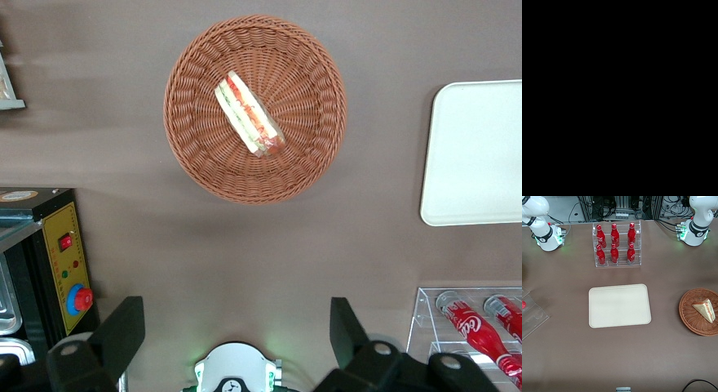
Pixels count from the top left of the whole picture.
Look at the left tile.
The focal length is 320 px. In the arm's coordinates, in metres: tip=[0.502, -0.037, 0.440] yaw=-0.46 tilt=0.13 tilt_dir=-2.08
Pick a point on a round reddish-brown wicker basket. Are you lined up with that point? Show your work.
Round reddish-brown wicker basket: at (204, 147)
Going straight down, the gripper lands at: (256, 160)
Offset right in the picture ≈ -0.092 m
Offset up in the picture ≈ 0.024 m
Picture right, in the arm's axes = (cos(yaw), sin(yaw)) = (cos(-0.46), sin(-0.46)) = (0.896, -0.444)
Picture up, in the arm's axes = (-sin(yaw), cos(yaw)) = (0.444, 0.896)
Move = offset right · picture right + offset up · picture up = -0.092 · (0.896, -0.444) + 0.024 · (0.444, 0.896) = (-0.072, 0.062) m
Goal = tip + move = (0.502, -0.037) + (-0.072, 0.062) = (0.430, 0.025) m
Distance to move = √((-0.072)² + 0.062²) = 0.095 m
Lined up (within 0.02 m)? 0.095 ≥ 0.02, so no
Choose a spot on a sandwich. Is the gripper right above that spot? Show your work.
Sandwich: at (249, 115)
Going straight down, the gripper lands at: (256, 160)
Offset right in the picture ≈ -0.007 m
Offset up in the picture ≈ 0.082 m
Picture right, in the arm's axes = (cos(yaw), sin(yaw)) = (cos(-0.46), sin(-0.46)) = (0.896, -0.444)
Picture up, in the arm's axes = (-sin(yaw), cos(yaw)) = (0.444, 0.896)
Move = offset right · picture right + offset up · picture up = -0.007 · (0.896, -0.444) + 0.082 · (0.444, 0.896) = (0.030, 0.077) m
Goal = tip + move = (0.502, -0.037) + (0.030, 0.077) = (0.532, 0.040) m
Distance to move = √(0.030² + 0.077²) = 0.083 m
Lined up (within 0.02 m)? 0.083 ≥ 0.02, so no
